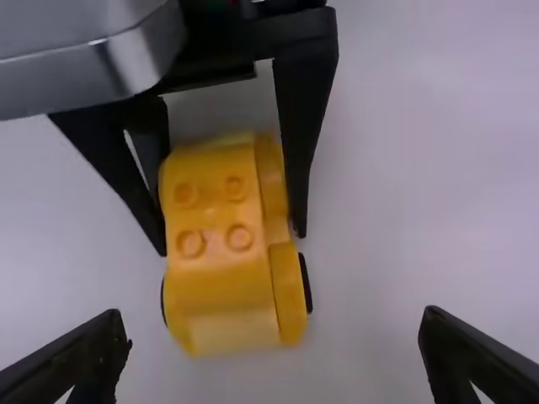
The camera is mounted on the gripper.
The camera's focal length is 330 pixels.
The yellow car at <225, 278>: how wide in m? Answer in a sentence.
Answer: In reality, the yellow car at <225, 278> is 0.049 metres wide.
From this vantage point, how far off is the yellow car at <225, 278> in m? Answer in a sentence.
Answer: The yellow car at <225, 278> is at a depth of 0.110 metres.
How long do you think the yellow car at <225, 278> is in m? Answer in a sentence.
Answer: The longest measurement of the yellow car at <225, 278> is around 0.082 metres.
